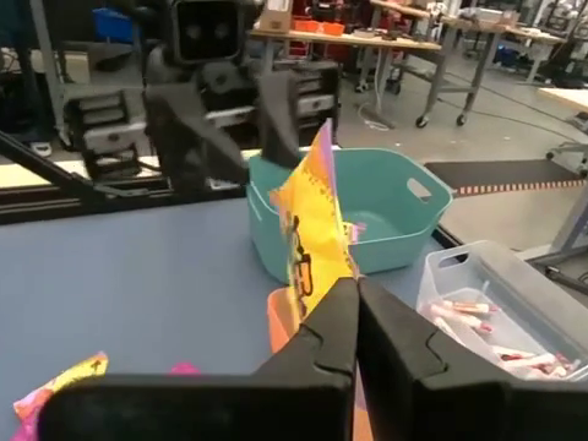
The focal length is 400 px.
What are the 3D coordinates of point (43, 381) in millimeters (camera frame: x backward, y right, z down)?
(-384, -233, 150)

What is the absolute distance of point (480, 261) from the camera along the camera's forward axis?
1.761 feet

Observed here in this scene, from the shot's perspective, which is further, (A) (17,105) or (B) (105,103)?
(A) (17,105)

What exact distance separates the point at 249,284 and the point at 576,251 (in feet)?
8.26

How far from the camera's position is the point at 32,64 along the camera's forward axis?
2.51 meters

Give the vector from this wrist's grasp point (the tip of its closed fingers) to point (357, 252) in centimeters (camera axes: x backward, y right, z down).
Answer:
(-40.0, 6.4, 2.3)

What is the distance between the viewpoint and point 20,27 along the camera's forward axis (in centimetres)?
214.6

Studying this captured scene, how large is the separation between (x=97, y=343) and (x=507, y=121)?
4.81 m

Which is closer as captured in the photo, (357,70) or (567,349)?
(567,349)

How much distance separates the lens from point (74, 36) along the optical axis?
283.2 centimetres

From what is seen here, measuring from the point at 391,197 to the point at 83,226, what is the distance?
0.47 metres

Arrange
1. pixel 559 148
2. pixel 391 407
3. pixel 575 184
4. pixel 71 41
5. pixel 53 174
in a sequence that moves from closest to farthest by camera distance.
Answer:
1. pixel 391 407
2. pixel 53 174
3. pixel 71 41
4. pixel 575 184
5. pixel 559 148

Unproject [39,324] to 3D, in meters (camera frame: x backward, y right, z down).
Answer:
(-0.437, -0.268, 0.110)

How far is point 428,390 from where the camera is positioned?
55 mm

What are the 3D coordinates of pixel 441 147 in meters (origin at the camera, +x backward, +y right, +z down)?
(-3.369, 1.284, -0.632)

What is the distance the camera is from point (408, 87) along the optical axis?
14.735 ft

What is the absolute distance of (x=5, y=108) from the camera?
2445 millimetres

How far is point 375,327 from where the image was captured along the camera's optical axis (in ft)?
0.26

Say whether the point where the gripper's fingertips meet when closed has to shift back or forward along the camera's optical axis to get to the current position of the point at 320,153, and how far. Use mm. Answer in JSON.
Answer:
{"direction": "forward", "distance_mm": 25}

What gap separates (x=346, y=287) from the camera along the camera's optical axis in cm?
9.6

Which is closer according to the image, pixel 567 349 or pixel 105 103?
pixel 105 103

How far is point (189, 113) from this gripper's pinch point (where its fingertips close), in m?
0.17

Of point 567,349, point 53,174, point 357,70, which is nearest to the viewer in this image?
point 567,349

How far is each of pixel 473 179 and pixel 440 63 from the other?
1.15 metres

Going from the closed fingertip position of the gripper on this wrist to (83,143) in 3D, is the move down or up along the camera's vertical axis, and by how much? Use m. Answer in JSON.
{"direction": "up", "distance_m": 0.063}

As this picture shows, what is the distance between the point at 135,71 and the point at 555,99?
2.63m

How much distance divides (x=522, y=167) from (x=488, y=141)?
1.610 ft
